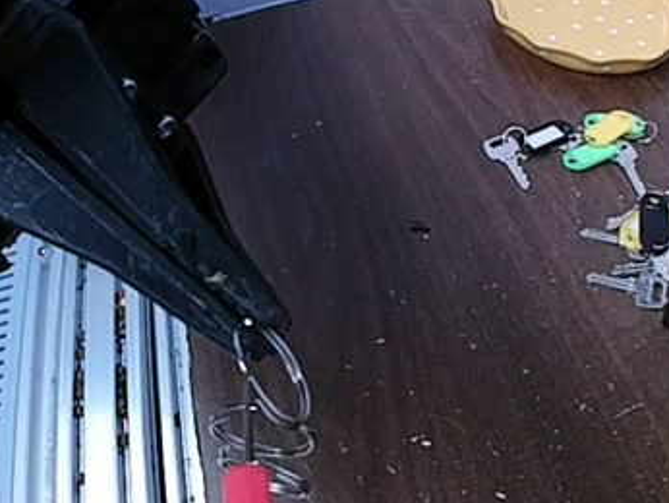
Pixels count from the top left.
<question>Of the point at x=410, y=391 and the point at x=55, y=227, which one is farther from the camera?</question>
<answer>The point at x=410, y=391 is the farther one.</answer>
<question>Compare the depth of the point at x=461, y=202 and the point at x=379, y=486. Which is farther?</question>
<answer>The point at x=461, y=202 sits farther back.</answer>
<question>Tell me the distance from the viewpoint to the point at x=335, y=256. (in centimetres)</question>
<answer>Somewhere near 43.1cm.</answer>
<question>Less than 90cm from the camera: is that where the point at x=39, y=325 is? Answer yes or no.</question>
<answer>Yes</answer>
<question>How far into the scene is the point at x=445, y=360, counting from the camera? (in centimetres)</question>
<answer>It's 37.7cm away.</answer>
